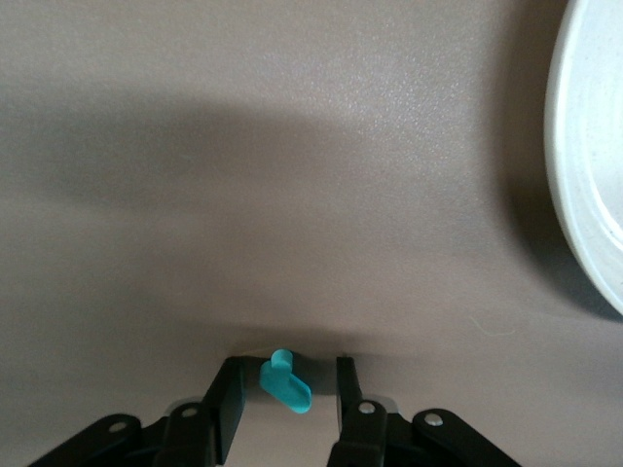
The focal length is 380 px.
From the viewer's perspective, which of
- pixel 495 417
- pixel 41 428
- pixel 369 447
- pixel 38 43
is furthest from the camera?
pixel 495 417

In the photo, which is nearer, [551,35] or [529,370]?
[551,35]

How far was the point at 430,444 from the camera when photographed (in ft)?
0.33

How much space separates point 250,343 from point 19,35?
0.13 m

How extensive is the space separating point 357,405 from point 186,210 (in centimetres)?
8.9

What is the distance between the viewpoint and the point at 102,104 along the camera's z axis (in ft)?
0.41

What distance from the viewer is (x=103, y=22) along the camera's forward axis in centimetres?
12.0

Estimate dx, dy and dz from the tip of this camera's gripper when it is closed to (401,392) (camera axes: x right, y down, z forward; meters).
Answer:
(0.049, 0.007, 0.004)

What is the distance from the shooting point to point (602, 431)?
187 mm

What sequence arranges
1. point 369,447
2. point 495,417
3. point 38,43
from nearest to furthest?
point 369,447
point 38,43
point 495,417

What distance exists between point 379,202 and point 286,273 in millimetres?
45

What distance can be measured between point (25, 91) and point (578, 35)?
0.18m

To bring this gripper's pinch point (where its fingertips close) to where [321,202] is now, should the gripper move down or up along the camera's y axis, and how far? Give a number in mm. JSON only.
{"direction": "up", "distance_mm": 75}

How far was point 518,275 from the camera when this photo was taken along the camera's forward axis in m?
0.16

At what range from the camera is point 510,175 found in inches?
5.74

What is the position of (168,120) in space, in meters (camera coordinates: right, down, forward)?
(-0.050, -0.040, 0.129)

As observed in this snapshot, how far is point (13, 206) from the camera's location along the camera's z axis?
0.13m

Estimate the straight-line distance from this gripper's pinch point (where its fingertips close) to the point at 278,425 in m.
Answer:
0.02

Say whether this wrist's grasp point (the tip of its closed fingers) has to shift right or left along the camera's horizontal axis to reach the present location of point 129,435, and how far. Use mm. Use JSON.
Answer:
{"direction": "left", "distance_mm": 41}

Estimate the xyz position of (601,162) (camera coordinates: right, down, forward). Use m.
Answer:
(0.108, -0.028, 0.141)

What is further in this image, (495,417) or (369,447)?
(495,417)

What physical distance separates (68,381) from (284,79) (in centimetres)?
14.7

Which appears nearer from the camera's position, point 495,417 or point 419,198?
point 419,198

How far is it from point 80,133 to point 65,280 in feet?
0.18

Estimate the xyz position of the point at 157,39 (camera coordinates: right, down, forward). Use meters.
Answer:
(-0.051, -0.065, 0.122)

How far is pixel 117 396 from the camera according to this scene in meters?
0.16

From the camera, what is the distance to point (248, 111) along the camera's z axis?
5.15 inches
